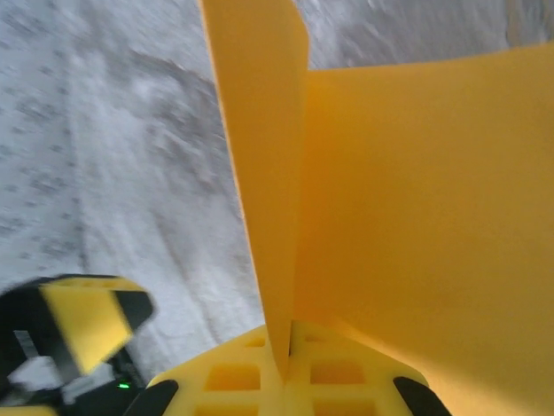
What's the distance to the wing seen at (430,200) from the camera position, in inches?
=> The depth is 3.4 in.
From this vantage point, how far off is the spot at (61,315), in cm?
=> Maybe 19.6 cm.
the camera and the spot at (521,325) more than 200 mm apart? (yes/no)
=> No
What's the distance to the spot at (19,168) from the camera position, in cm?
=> About 51.7 cm from the camera.
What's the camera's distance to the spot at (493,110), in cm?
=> The spot at (493,110) sits about 7.5 cm away.
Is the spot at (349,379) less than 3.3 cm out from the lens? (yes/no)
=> No
